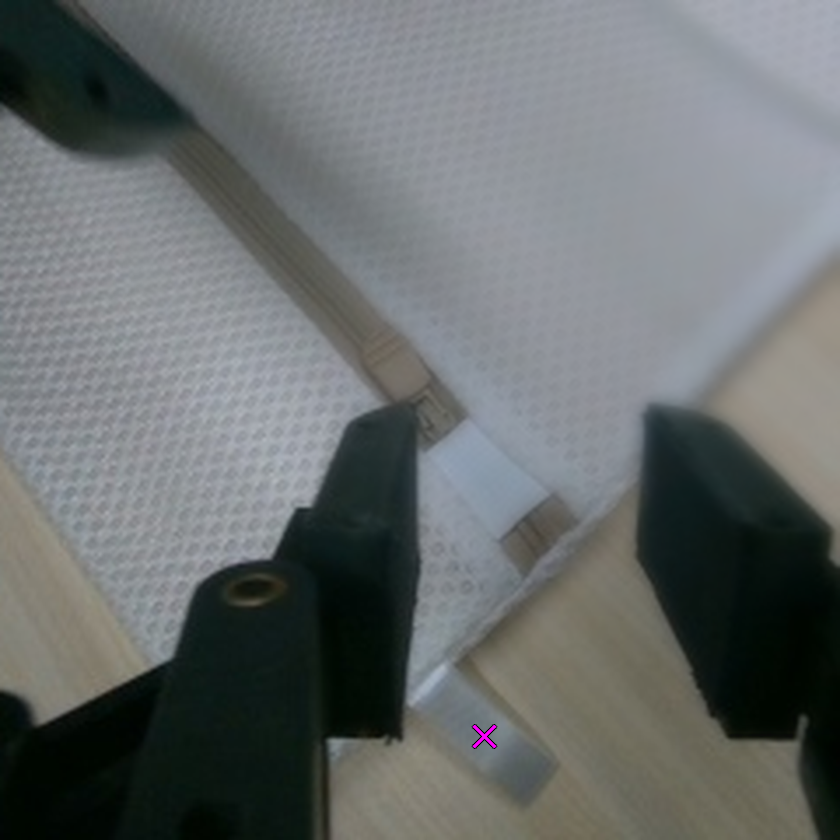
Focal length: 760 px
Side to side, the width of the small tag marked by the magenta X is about 1 cm.
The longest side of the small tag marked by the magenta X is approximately 3 cm.
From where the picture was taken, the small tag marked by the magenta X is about 15 cm away.
